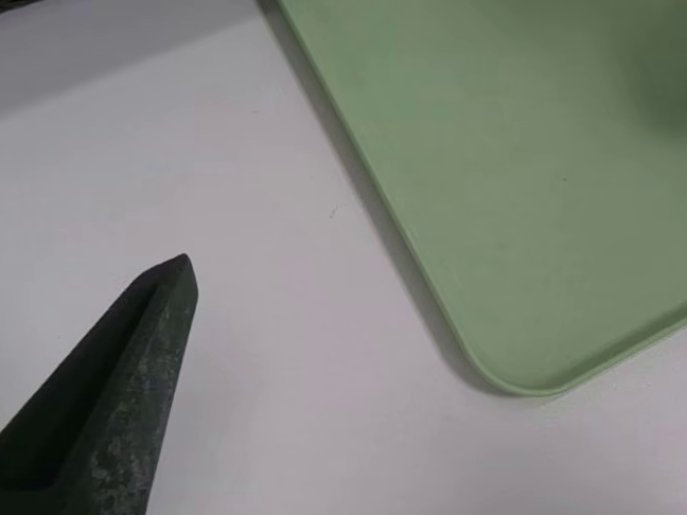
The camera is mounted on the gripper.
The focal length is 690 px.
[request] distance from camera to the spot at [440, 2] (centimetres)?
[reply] The camera is 35.0 centimetres from the spot at [440, 2].
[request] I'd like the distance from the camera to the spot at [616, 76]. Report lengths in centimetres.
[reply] 34.4 centimetres.
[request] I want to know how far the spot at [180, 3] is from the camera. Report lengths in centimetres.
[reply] Around 34.3 centimetres.
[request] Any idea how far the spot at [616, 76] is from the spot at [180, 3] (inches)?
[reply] Somewhere around 8.6 inches.
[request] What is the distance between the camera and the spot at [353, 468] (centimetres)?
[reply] Close to 28.5 centimetres.
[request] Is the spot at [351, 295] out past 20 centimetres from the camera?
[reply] yes
